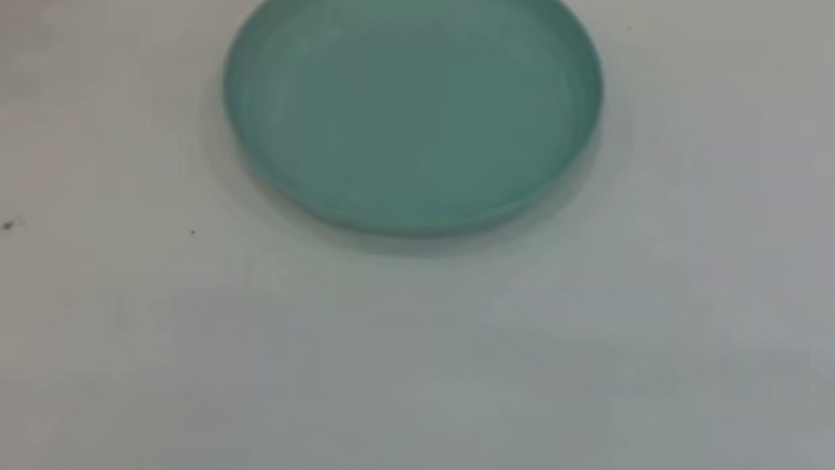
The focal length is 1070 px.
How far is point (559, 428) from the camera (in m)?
0.491
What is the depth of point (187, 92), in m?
0.591
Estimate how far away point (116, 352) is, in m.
0.505
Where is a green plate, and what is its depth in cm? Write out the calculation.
Location: (410, 92)
Endpoints: (224, 95), (602, 95)
Size in the image = 602 - 224 = 378 px
True size ≈ 20.1 cm
Distance from the camera = focal length * true size / size in the image = 1070 * 20.1 / 378 = 56.9 cm
